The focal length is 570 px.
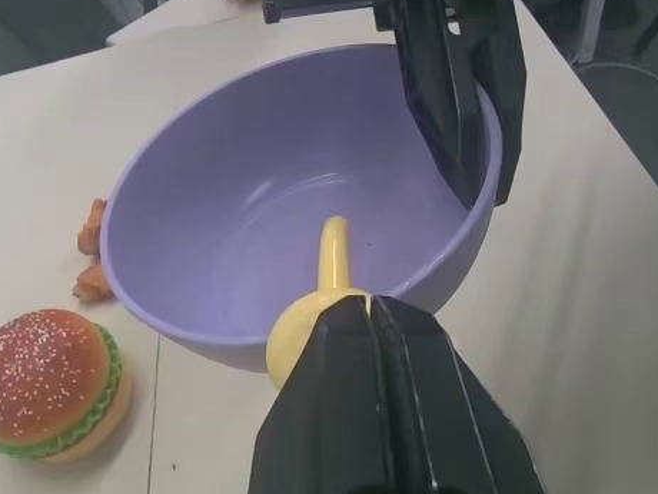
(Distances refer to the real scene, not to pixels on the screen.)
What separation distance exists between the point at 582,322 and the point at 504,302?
47mm

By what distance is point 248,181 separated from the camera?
22.7 centimetres

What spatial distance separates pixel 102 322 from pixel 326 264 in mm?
327

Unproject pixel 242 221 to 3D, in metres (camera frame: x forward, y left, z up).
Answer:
(0.222, 0.034, 0.010)

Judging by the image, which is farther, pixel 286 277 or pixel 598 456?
pixel 598 456

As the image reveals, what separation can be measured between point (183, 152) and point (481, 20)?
11.5cm

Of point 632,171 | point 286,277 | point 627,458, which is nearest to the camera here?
point 286,277

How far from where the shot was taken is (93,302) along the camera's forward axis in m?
0.427

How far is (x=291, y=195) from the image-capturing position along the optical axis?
226mm

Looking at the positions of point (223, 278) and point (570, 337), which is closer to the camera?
point (223, 278)

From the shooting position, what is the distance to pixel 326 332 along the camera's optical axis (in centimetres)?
7.5

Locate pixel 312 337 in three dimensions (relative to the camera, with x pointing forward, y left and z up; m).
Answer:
(0.076, 0.002, -0.012)

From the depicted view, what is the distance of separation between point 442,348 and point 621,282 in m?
0.317

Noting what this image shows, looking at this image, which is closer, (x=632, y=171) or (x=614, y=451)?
(x=614, y=451)

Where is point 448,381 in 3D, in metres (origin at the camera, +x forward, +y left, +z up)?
(0.067, -0.014, -0.016)

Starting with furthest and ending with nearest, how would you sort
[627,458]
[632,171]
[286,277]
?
1. [632,171]
2. [627,458]
3. [286,277]

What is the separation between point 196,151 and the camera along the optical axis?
0.718ft

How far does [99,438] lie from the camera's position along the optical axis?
33.2 cm

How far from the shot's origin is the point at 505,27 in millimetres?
176

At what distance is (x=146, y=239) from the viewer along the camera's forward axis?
19.7cm

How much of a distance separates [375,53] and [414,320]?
0.478ft

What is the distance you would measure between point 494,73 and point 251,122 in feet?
0.309

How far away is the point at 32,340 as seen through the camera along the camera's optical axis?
1.085ft
